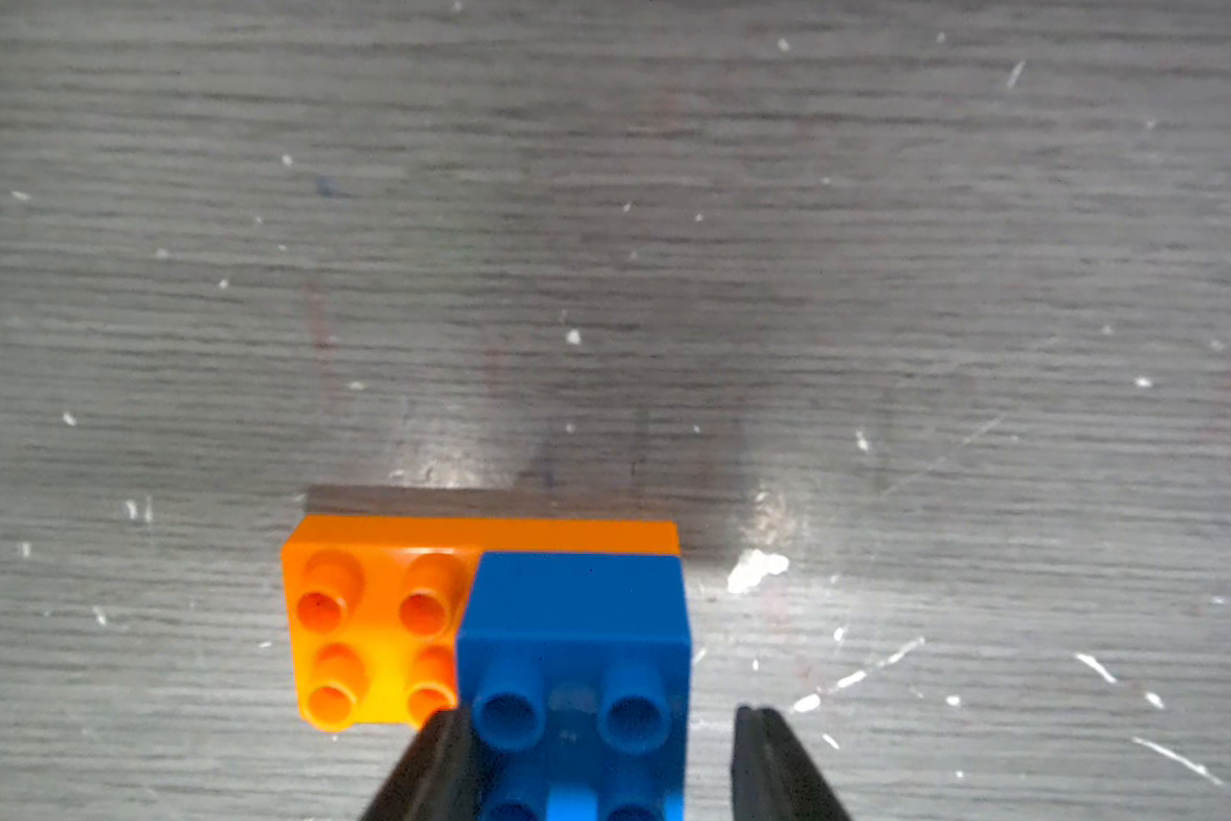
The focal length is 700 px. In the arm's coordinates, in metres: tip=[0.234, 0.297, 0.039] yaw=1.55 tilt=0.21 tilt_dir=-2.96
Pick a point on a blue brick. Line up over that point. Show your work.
Blue brick: pixel (576, 608)
Spot straight below the gripper: (633, 739)
Offset right in the picture ≈ -0.008 m
Offset up in the picture ≈ 0.018 m
Picture right, in the arm's axes = (cos(yaw), sin(yaw)) = (cos(1.55), sin(1.55)) = (0.021, 1.000)
Picture up, in the arm's axes = (-sin(yaw), cos(yaw)) = (-1.000, 0.021)
Move = offset right × picture right + offset up × picture up = -0.008 × (0.021, 1.000) + 0.018 × (-1.000, 0.021) = (-0.018, -0.008) m
New position = tip + move = (0.234, 0.297) + (-0.018, -0.008) = (0.216, 0.289) m
Length of the move = √((-0.018)² + (-0.008)²) = 0.01970 m
Lined up before the move (within 0.02 m)? 0.01970 < 0.02, so yes
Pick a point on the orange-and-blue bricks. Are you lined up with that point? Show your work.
Orange-and-blue bricks: pixel (488, 640)
Spot straight below the gripper: (633, 739)
Offset right in the picture ≈ -0.018 m
Offset up in the picture ≈ 0.018 m
Picture right, in the arm's axes = (cos(yaw), sin(yaw)) = (cos(1.55), sin(1.55)) = (0.021, 1.000)
Picture up, in the arm's axes = (-sin(yaw), cos(yaw)) = (-1.000, 0.021)
Move = offset right × picture right + offset up × picture up = -0.018 × (0.021, 1.000) + 0.018 × (-1.000, 0.021) = (-0.018, -0.018) m
New position = tip + move = (0.234, 0.297) + (-0.018, -0.018) = (0.216, 0.279) m
Length of the move = √((-0.018)² + (-0.018)²) = 0.025 m
Lined up (within 0.02 m)? 0.025 ≥ 0.02, so no
